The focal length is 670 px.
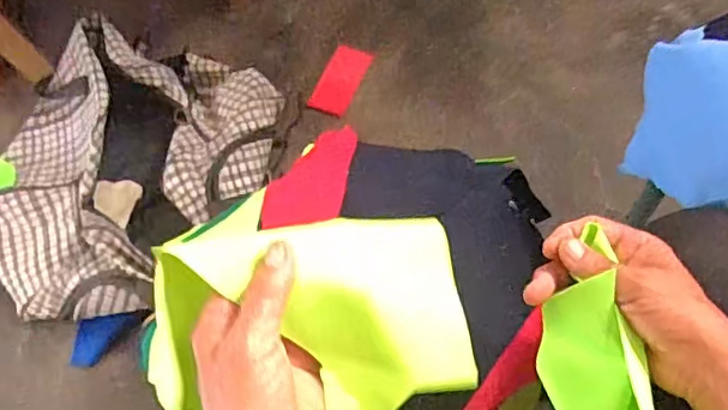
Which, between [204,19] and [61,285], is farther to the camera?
[204,19]

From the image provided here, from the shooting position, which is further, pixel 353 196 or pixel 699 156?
pixel 353 196

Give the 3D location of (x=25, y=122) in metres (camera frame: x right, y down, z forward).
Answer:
(-0.535, -0.130, 1.126)

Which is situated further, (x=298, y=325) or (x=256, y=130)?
(x=256, y=130)

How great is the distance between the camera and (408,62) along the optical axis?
1.11 meters

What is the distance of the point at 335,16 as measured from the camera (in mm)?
1178

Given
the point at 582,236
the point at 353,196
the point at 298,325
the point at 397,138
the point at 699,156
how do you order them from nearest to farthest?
1. the point at 298,325
2. the point at 582,236
3. the point at 699,156
4. the point at 353,196
5. the point at 397,138

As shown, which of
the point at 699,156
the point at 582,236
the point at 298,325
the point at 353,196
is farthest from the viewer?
the point at 353,196

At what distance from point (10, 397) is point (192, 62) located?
557mm

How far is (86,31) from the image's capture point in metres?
1.09

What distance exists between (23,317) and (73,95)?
35.1 centimetres

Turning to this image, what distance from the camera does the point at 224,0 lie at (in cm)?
115.3

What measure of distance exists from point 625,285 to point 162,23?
96.0cm

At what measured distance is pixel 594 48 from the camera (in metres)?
1.06

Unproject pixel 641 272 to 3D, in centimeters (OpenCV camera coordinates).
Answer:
(16.3, 4.0, 38.0)

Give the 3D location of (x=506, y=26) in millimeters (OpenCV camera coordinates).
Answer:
(243, -300, 1127)

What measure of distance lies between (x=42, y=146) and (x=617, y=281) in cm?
96.2

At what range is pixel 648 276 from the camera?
0.38 m

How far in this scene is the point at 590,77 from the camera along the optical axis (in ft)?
3.38

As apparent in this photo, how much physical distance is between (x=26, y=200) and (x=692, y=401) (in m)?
0.97

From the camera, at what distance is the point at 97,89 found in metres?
1.04

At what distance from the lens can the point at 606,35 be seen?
106.1 cm

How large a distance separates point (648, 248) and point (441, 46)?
2.560 feet
